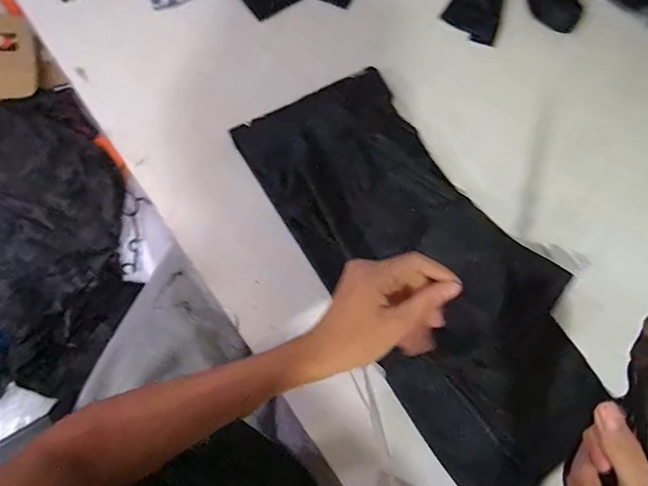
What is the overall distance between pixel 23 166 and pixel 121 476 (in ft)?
3.67

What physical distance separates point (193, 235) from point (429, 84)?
0.40 meters

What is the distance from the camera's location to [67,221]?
3.815ft

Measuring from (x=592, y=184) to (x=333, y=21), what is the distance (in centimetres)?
42.9

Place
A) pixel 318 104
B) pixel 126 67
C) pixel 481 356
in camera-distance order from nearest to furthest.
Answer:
pixel 481 356
pixel 318 104
pixel 126 67

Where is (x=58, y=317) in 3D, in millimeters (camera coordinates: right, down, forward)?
(-685, 195, 1108)

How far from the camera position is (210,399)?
342mm

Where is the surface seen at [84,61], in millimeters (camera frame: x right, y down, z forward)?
(-337, -253, 624)

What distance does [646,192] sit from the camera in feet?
1.93

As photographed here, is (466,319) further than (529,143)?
No

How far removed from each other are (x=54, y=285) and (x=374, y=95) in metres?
0.98

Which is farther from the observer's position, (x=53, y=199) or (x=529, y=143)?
(x=53, y=199)

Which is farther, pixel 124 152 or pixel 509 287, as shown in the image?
pixel 124 152

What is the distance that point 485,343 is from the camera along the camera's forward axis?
480 mm

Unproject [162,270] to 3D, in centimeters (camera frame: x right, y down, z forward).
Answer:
(-21.2, 3.7, 57.2)

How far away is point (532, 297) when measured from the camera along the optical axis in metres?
0.49

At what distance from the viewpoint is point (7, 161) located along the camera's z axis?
1148mm

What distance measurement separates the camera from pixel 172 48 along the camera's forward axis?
630 millimetres

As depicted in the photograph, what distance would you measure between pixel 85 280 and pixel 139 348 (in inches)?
30.52

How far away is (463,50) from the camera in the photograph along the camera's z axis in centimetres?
66.8

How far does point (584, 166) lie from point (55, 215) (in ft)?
3.89

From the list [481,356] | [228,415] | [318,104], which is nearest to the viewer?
[228,415]

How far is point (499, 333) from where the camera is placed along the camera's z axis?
18.87 inches
